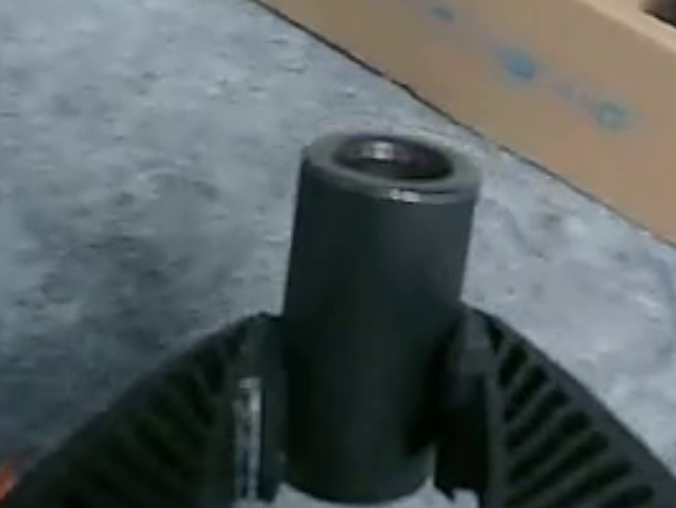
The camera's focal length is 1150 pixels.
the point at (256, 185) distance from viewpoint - 10.0 inches
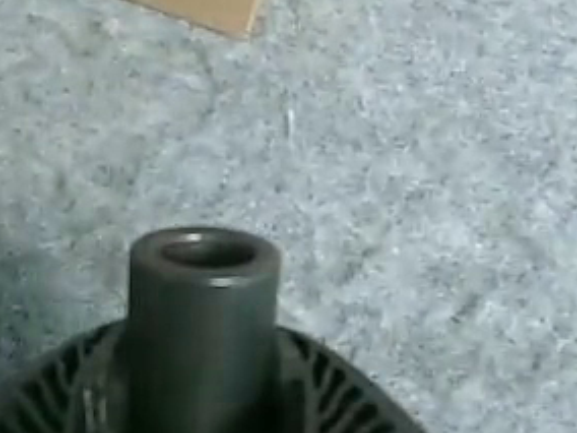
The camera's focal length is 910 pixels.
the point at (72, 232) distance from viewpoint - 8.0 inches
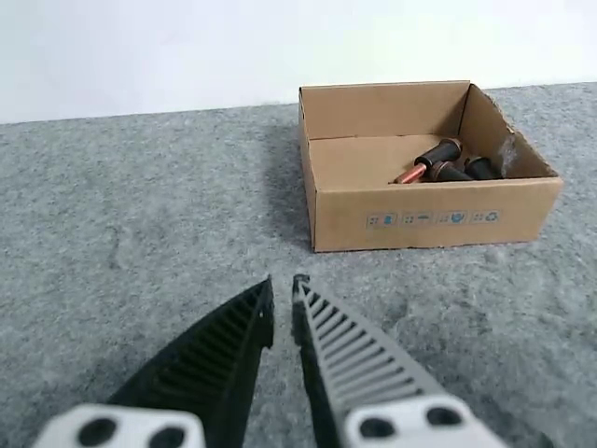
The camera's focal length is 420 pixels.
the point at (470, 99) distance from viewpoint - 14.4 inches
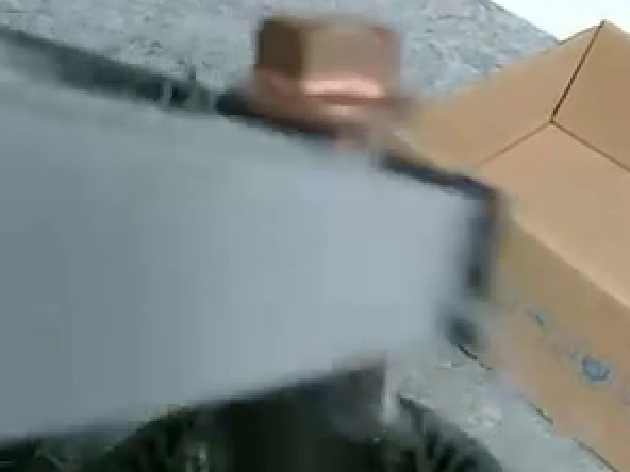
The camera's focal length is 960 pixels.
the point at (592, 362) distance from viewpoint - 10.3 inches
